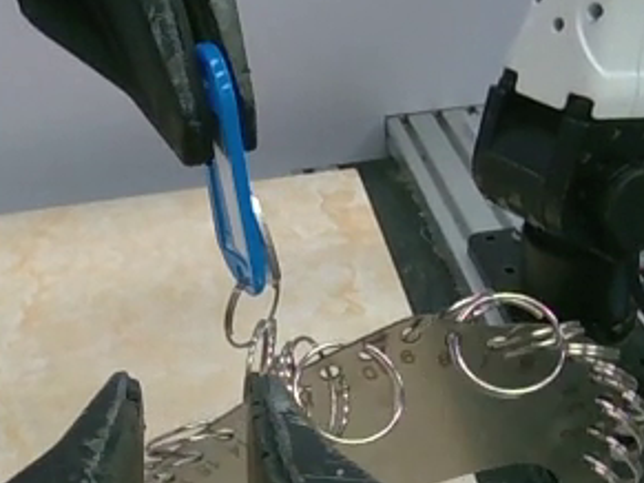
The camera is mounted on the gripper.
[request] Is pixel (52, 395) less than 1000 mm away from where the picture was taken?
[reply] Yes
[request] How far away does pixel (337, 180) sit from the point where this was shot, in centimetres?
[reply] 71.8 cm, roughly.
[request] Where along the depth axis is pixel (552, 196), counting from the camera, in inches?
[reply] About 17.6 in.
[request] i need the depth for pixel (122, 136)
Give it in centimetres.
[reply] Estimated at 76.9 cm.
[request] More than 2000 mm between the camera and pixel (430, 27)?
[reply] No
